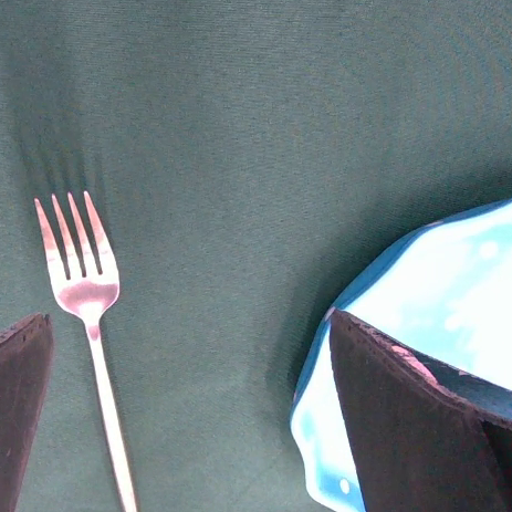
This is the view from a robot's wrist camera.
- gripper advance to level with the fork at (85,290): 1.4 in
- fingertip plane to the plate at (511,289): 2.2 in
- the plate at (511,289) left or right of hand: right
